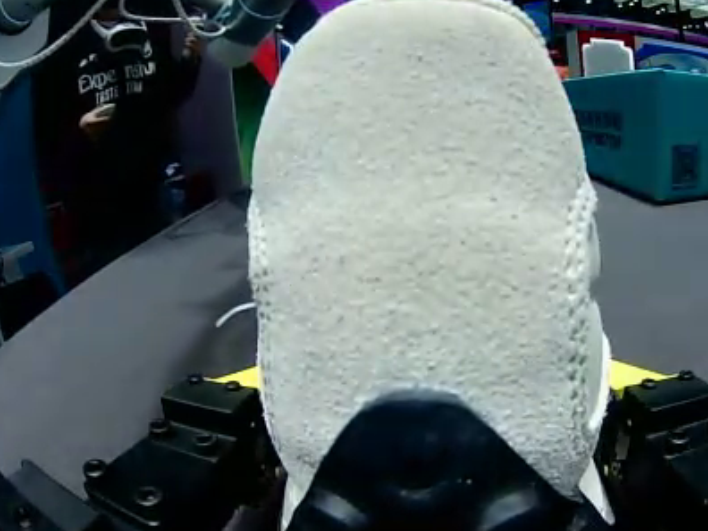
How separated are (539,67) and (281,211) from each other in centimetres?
5.1

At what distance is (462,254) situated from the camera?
55mm

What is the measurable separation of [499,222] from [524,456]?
0.127 feet

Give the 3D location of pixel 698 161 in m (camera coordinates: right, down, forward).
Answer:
(0.348, -0.100, 0.259)

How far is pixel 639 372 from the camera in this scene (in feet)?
0.247

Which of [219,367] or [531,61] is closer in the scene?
[531,61]

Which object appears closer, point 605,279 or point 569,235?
point 569,235

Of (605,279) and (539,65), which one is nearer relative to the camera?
(539,65)

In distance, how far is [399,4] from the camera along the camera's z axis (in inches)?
2.19

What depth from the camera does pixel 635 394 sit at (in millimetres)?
63

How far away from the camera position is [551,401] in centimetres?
5.2

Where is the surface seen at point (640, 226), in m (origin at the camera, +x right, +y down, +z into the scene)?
(0.242, -0.029, 0.254)

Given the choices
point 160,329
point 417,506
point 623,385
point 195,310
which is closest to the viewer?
point 417,506

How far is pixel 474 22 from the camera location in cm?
5.3

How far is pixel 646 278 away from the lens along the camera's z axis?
181mm

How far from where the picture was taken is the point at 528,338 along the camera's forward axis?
0.053 meters

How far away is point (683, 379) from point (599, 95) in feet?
1.466

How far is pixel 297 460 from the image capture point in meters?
0.063

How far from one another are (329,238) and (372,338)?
0.017 metres

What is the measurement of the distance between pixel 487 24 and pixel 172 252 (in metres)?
0.411

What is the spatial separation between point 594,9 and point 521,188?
8.385 metres

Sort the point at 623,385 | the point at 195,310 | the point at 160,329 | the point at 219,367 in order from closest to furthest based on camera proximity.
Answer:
1. the point at 623,385
2. the point at 219,367
3. the point at 160,329
4. the point at 195,310

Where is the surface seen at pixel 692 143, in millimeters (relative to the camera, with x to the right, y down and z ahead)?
(335, -117, 253)
